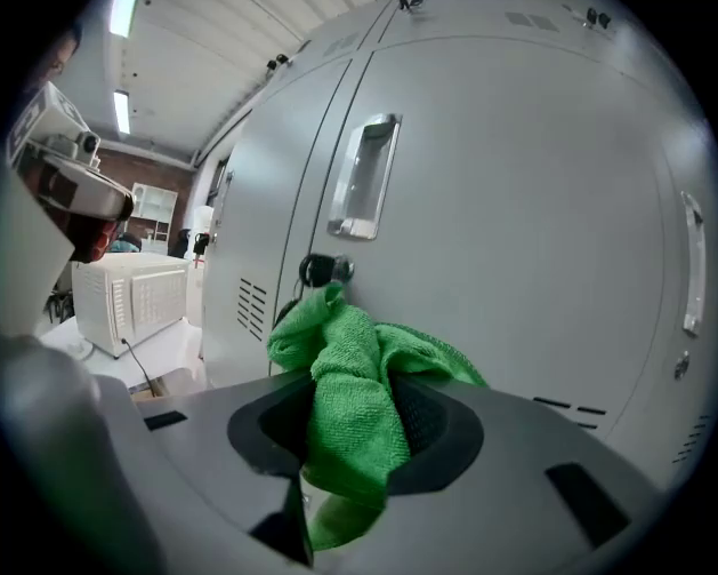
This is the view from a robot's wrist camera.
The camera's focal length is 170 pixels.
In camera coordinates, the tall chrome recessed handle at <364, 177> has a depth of 11.4cm.
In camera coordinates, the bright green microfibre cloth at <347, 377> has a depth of 7.3cm.
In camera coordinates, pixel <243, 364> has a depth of 20.8cm.
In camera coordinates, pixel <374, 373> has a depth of 8.1cm.
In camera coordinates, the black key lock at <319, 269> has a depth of 10.5cm.
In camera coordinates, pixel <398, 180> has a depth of 10.2cm.
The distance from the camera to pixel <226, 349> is 23.8cm.
